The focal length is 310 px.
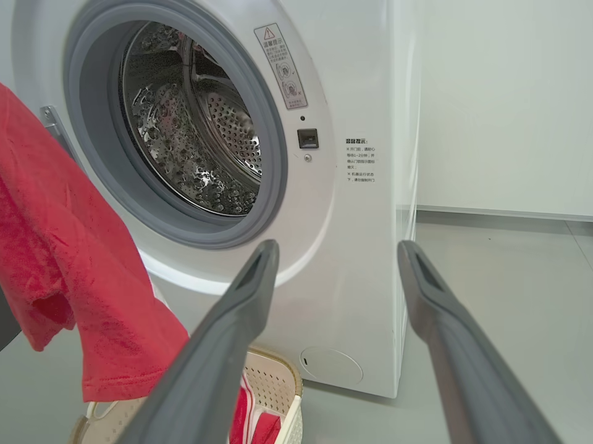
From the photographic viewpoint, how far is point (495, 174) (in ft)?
2.644

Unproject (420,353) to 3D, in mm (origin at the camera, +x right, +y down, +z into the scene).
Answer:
(250, 266, 579)

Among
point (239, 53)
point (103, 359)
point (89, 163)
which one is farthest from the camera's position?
point (89, 163)

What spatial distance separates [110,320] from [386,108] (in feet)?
0.943

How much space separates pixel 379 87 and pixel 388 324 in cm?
29.7

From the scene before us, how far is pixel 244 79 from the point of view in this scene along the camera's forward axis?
324mm

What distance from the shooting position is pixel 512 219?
949mm

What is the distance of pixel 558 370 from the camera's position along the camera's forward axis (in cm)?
49.3

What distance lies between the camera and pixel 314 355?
0.498 metres

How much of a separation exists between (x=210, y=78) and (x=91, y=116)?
1.247ft

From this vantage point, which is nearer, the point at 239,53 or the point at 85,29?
the point at 239,53

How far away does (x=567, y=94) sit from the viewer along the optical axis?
2.132ft

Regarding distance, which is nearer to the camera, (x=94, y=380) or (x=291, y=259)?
(x=94, y=380)

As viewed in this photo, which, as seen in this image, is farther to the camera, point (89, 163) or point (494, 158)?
point (494, 158)

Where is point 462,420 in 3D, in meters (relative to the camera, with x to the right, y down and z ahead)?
(0.033, 0.040, 0.054)

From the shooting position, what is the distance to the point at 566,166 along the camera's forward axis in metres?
0.721

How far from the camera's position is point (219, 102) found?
798 millimetres

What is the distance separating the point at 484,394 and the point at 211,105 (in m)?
0.867

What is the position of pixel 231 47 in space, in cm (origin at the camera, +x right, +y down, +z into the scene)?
(-6.3, -17.3, 31.7)

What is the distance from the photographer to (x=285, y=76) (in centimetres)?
31.2

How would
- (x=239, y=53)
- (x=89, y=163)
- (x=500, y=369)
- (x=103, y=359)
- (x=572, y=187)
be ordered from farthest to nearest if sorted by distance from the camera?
(x=572, y=187), (x=89, y=163), (x=239, y=53), (x=103, y=359), (x=500, y=369)

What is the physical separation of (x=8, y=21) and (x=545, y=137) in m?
1.025

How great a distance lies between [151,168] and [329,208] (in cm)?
37.0
